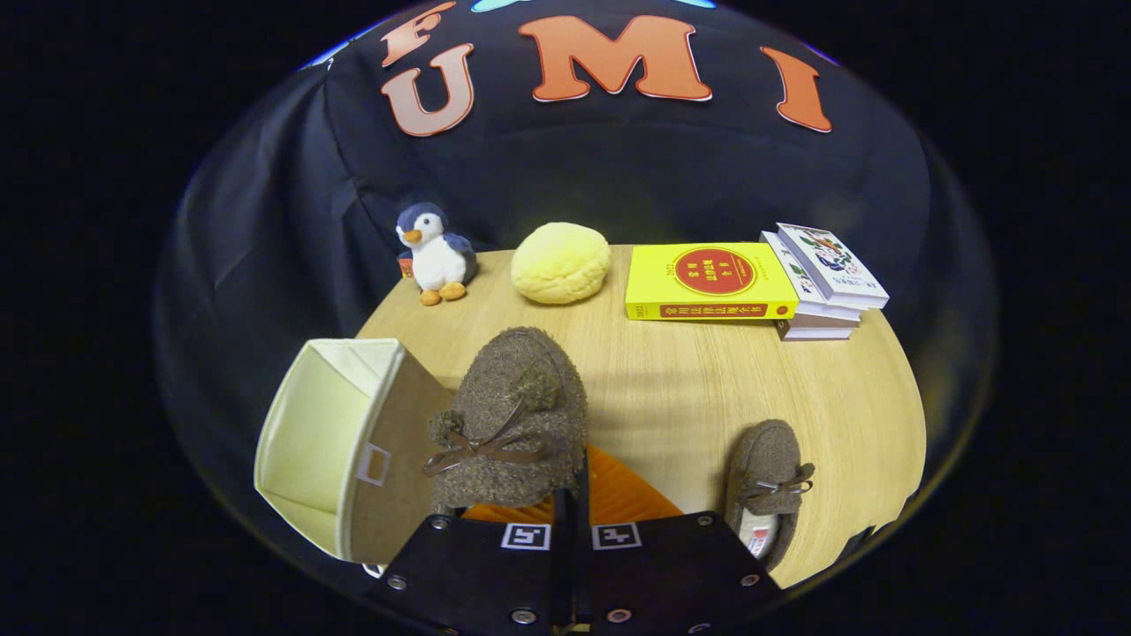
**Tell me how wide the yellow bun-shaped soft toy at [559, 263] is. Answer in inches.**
6.0 inches

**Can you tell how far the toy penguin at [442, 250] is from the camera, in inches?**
19.5 inches

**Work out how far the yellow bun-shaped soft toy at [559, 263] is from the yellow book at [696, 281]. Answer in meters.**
0.207 meters

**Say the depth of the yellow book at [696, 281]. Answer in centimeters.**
40.0 centimeters

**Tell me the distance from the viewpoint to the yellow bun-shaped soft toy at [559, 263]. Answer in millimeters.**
420 millimeters

